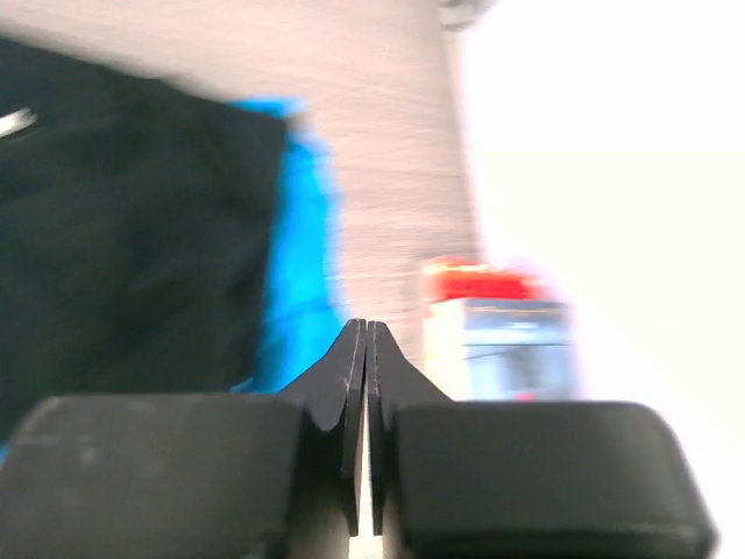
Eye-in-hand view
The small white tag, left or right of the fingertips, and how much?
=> 194 mm to the left
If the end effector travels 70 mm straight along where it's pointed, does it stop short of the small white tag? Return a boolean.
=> true
